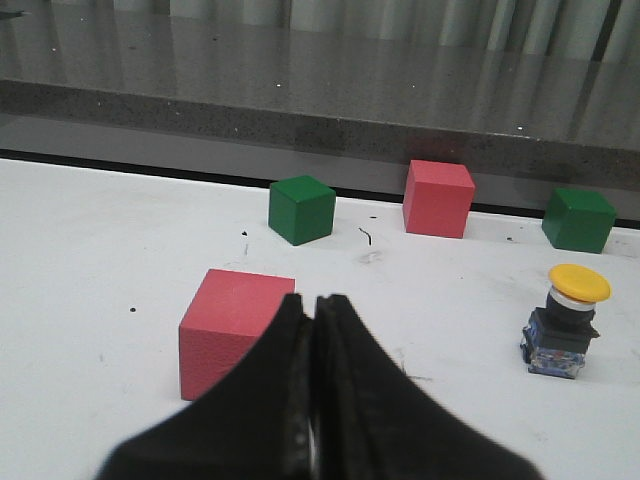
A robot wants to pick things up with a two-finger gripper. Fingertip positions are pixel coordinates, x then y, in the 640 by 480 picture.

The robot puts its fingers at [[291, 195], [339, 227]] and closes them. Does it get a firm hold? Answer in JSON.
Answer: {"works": true}

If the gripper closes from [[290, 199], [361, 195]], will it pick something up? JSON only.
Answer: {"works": false, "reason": "slips"}

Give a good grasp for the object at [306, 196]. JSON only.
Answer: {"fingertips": [[264, 219], [340, 211]]}

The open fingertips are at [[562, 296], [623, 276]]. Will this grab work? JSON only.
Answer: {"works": false, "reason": "finger_hits_object"}

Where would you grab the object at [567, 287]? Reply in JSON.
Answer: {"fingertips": [[522, 295], [614, 332]]}

